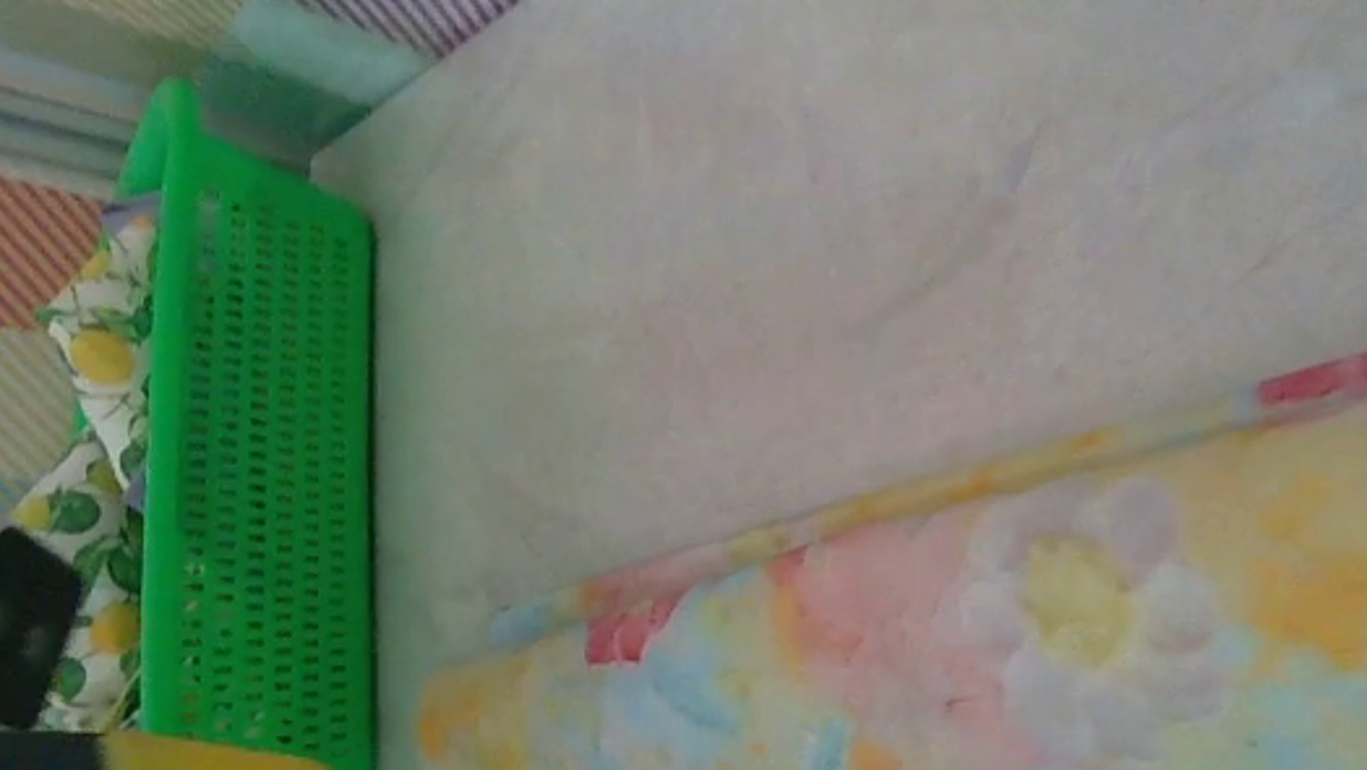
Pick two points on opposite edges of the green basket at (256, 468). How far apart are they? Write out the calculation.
Physical size ≈ 9.9 cm
Opposite edges: (148, 450), (372, 445)
Size in pixels = √((372 − 148)² + (450 − 445)²) = 224 px
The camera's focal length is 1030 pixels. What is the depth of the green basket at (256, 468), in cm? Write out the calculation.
Distance from the camera = focal length × physical size / size in pixels = 1030 × 9.9 / 224 = 45.5 cm
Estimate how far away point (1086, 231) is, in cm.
19.5
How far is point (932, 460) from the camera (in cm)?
22.1
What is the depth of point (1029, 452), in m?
0.20
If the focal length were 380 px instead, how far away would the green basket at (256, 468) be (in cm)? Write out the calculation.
Distance from the camera = focal length × physical size / size in pixels = 380 × 9.9 / 224 = 16.8 cm
